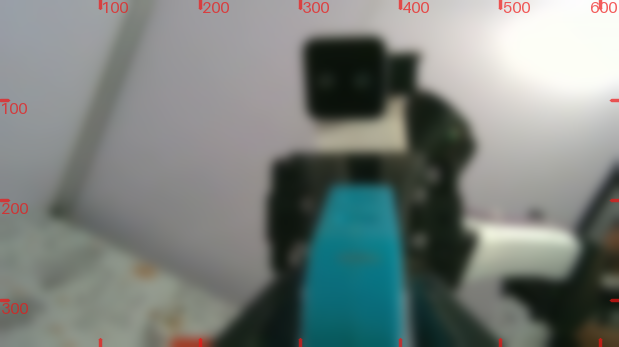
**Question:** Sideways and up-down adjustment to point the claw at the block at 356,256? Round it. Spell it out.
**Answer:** Right by zero centimetres; up by three centimetres

